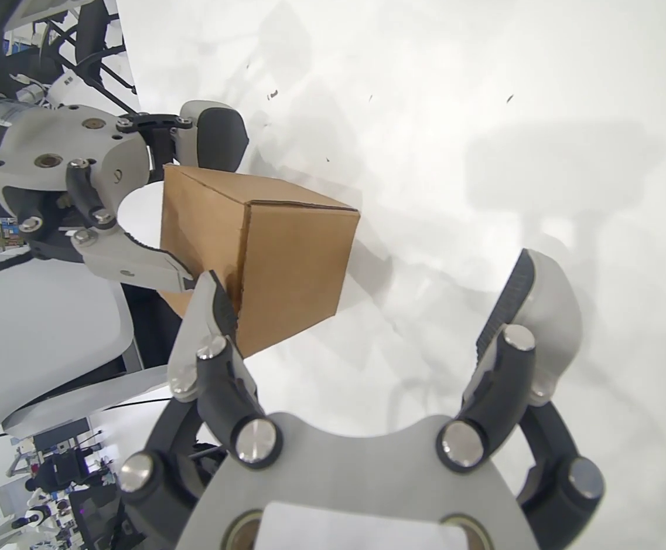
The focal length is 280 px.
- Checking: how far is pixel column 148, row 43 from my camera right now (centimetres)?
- 31.1 centimetres
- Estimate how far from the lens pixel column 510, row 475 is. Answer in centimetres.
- 14.0 centimetres
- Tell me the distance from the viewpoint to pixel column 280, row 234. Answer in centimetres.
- 12.5 centimetres
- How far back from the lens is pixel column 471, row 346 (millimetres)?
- 141 millimetres
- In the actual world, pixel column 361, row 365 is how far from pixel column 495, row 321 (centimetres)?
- 11.8 centimetres
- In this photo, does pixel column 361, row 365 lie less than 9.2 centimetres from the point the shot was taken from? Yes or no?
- no
